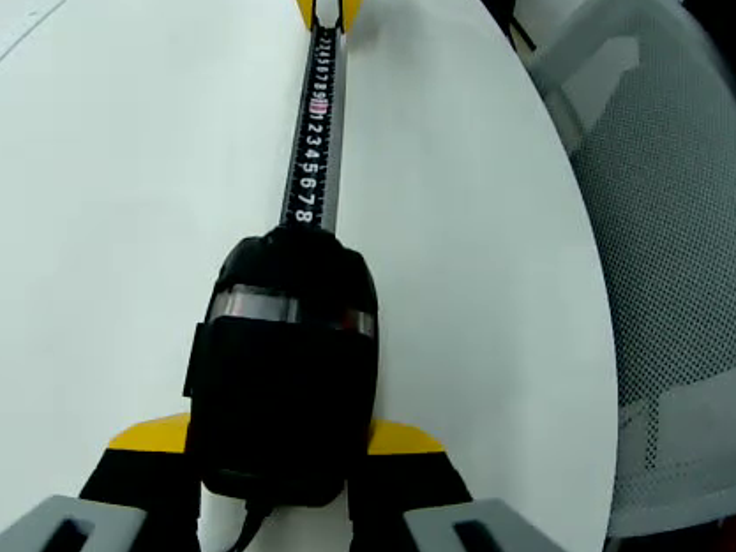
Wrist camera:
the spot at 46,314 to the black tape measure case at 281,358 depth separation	5 cm
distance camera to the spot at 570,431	18 cm
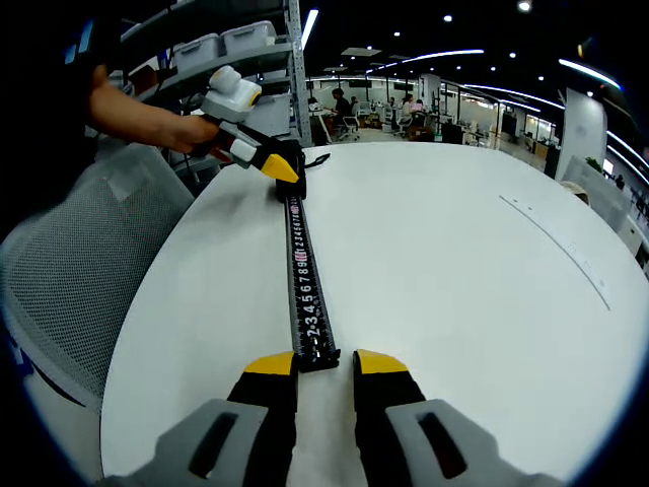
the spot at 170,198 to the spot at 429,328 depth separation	20 cm
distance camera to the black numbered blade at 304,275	17 cm
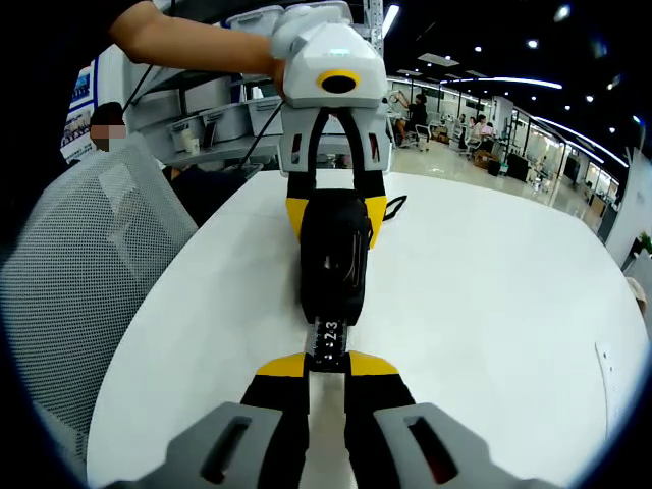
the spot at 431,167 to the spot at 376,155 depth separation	282 cm
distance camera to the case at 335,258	13 cm
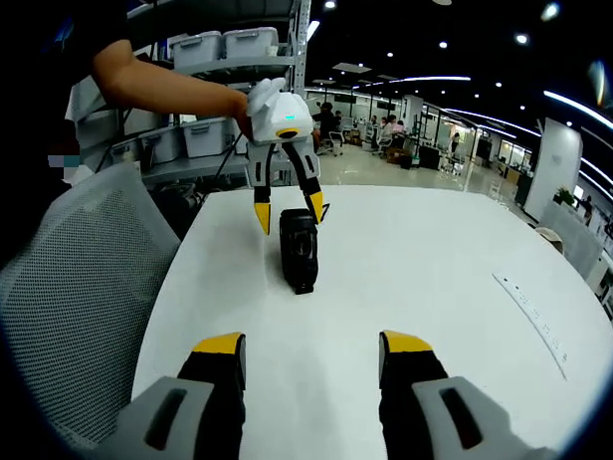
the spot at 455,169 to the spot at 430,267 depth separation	396 cm
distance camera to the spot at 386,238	38 cm
